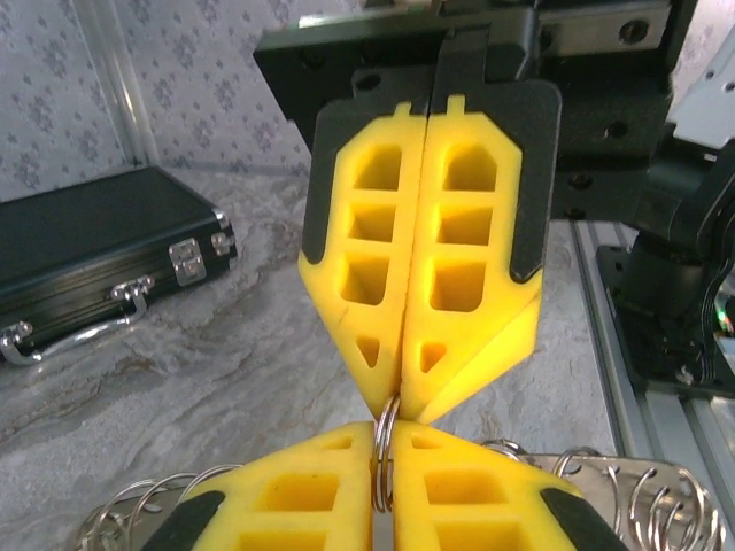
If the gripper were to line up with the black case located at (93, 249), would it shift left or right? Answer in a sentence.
To reach the black case, the hand has to go left.
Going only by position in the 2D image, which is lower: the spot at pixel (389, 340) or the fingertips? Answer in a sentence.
In the 2D image, the fingertips appear lower than the spot at pixel (389, 340).
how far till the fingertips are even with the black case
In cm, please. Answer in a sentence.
Projected onto the approach axis, the distance from the fingertips to the black case comes to 27.6 cm.
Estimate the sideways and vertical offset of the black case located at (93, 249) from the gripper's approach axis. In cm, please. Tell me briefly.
Move 23.9 cm left and 7.0 cm down.
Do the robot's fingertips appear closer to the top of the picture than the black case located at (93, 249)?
No.
